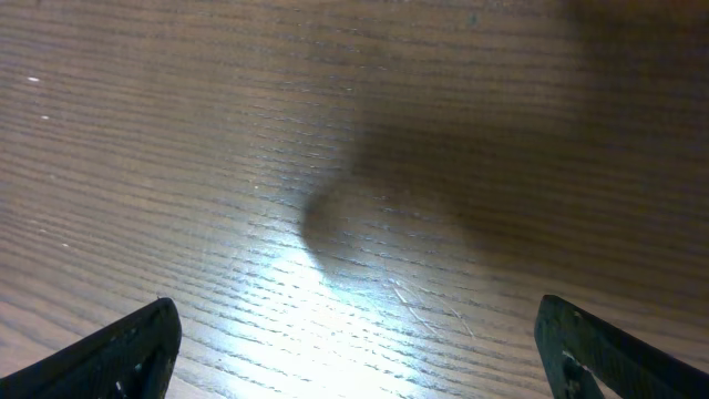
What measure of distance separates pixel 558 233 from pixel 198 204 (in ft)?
0.452

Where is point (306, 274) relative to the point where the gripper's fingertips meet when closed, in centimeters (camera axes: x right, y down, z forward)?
(-1.8, -0.5, 4.7)

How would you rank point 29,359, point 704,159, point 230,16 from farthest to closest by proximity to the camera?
point 29,359 > point 230,16 > point 704,159

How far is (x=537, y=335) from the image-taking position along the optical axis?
0.095m

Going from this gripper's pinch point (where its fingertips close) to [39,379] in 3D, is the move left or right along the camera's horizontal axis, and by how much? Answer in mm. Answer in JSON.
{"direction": "left", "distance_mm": 50}

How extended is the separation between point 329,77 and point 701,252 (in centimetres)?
13.8

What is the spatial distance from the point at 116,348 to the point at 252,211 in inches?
3.05

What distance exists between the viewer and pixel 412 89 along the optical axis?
0.130 m

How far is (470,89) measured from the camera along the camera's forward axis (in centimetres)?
12.6

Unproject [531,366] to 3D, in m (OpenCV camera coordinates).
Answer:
(0.064, 0.060, 0.128)

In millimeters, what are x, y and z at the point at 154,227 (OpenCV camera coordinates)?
(-85, 13, 154)

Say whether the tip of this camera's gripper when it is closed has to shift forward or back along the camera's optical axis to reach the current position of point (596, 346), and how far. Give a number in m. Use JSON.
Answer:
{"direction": "back", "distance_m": 0.023}

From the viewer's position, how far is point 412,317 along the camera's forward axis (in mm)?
135

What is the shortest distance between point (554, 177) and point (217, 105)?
0.129 metres

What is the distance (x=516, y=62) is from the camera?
12.2 centimetres

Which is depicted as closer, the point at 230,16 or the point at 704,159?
the point at 704,159

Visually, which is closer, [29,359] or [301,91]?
[301,91]

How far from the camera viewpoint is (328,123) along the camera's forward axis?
13.6 centimetres

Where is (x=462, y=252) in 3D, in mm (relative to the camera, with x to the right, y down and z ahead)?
(40, 20, 130)

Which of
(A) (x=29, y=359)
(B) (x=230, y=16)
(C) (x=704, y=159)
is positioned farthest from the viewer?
(A) (x=29, y=359)

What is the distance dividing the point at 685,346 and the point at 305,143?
0.147m

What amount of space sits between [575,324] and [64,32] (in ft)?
0.710

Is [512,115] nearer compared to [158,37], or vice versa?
[512,115]

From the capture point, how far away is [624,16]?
115 mm

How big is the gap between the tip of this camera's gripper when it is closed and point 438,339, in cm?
5.4

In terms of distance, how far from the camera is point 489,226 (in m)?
0.128

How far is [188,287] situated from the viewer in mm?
153
